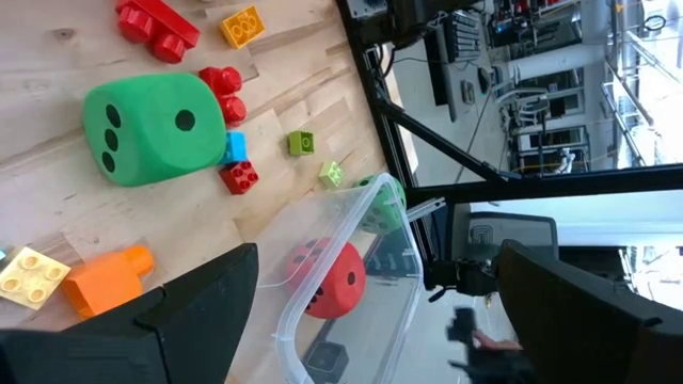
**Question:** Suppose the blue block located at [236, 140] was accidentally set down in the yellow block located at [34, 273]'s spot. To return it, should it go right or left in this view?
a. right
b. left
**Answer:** a. right

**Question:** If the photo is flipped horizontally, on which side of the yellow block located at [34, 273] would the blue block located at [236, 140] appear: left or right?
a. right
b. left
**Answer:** b. left

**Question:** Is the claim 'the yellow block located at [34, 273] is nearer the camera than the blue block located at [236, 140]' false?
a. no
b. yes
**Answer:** a. no

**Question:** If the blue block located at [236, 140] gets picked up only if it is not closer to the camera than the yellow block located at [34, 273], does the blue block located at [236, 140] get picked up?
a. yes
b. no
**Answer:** a. yes

